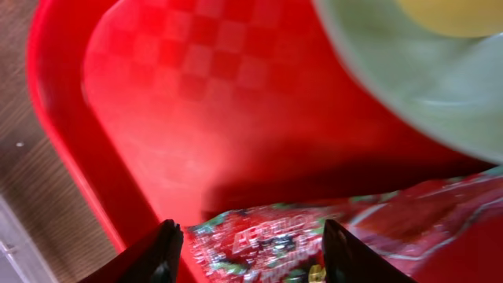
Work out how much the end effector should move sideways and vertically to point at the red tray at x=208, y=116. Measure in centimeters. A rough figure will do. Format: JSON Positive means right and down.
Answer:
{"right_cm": -2, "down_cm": -3}
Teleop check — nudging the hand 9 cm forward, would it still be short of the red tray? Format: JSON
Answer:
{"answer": false}
